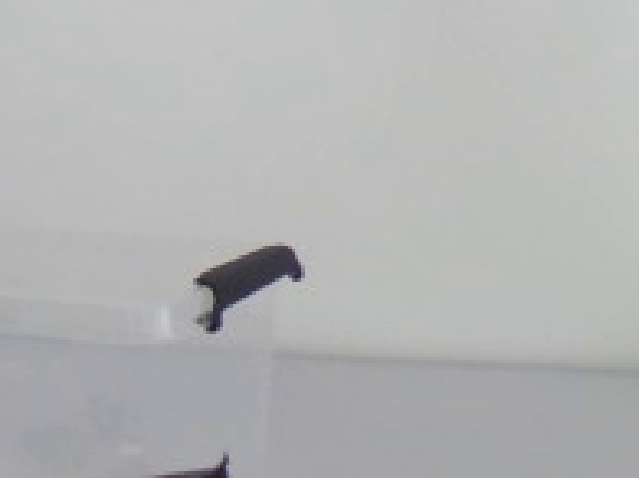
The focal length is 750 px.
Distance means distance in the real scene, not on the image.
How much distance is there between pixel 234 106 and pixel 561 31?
1.156ft

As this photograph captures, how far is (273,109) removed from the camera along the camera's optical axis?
78.4 centimetres

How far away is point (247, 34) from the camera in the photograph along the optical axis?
30.54 inches

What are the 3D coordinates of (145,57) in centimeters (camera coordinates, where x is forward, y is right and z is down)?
(79.7, -19.7, -20.0)

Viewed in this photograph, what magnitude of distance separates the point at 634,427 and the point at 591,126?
1.046 ft

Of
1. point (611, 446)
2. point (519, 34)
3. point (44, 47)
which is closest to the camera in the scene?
point (611, 446)

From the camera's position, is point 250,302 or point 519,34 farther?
point 519,34

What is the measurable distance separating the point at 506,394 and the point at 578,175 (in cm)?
24.5

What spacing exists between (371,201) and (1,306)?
514mm

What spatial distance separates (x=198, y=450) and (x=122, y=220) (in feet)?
1.672

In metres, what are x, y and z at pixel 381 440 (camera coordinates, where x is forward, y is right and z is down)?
(0.581, 0.047, 0.161)

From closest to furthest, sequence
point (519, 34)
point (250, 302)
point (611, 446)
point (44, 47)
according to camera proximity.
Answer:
point (250, 302), point (611, 446), point (519, 34), point (44, 47)

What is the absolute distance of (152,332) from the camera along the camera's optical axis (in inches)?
11.44

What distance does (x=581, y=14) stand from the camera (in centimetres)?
71.8

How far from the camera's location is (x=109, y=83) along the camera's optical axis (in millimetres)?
808

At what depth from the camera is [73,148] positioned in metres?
0.826

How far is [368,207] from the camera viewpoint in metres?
0.783

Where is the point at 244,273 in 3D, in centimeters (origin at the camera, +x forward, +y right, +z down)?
(35.7, -3.6, 1.6)

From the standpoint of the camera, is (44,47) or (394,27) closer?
(394,27)

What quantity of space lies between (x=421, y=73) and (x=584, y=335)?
1.091ft

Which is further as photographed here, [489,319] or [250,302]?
[489,319]

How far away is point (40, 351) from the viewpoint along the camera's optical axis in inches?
12.20

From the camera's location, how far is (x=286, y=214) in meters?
0.798
